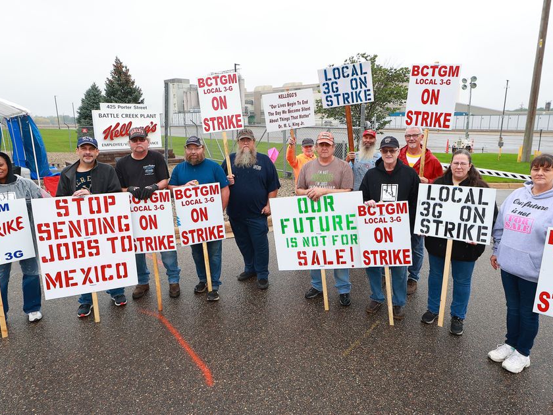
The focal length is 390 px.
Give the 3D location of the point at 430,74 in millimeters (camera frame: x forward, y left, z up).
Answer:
(5010, -1982, 1718)

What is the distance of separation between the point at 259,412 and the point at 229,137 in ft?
74.7

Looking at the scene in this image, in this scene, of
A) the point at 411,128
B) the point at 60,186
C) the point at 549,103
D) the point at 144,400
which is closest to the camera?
the point at 144,400

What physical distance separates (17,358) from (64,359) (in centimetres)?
46

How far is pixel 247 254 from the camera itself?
18.5 ft

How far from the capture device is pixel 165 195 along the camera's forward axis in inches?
189

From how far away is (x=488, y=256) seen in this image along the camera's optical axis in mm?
6674

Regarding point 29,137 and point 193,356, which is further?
point 29,137

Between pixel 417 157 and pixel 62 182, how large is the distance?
455cm

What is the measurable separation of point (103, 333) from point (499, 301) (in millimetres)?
4727

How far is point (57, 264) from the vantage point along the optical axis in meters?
4.29

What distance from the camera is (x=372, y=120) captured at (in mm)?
13789

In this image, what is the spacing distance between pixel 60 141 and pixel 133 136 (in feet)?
113

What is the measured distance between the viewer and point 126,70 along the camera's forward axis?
27.1 m

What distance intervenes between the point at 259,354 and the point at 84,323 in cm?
212

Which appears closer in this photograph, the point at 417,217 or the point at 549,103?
the point at 417,217

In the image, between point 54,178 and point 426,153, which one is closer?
point 426,153

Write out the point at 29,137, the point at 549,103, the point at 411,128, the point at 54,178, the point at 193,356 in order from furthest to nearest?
the point at 549,103 > the point at 29,137 > the point at 54,178 > the point at 411,128 > the point at 193,356

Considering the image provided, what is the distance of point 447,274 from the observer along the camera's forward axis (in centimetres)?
408

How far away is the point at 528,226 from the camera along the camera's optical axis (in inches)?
130

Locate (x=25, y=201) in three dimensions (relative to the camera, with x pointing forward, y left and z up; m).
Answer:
(4.25, 2.69, 0.06)

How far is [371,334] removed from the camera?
4150 millimetres

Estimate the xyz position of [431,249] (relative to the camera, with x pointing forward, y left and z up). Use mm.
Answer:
(4223, -1685, -453)
